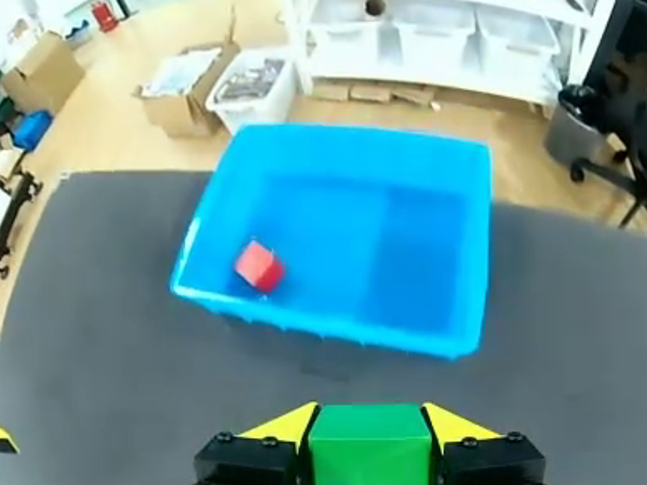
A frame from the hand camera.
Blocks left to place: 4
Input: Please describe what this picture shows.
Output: A gripper with yellow and black fingers holds a green block in front of a blue bin containing a red block, on a dark grey surface in a room with boxes and shelving.
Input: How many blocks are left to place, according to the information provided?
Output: There are 4 blocks left to place.
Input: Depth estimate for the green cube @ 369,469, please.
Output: 8.1 cm.
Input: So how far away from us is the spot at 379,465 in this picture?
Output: 8.1 cm.
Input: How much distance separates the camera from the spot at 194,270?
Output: 27.4 cm.
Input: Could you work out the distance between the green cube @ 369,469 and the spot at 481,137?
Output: 138.4 cm.
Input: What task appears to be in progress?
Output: Placing blocks into a bin.
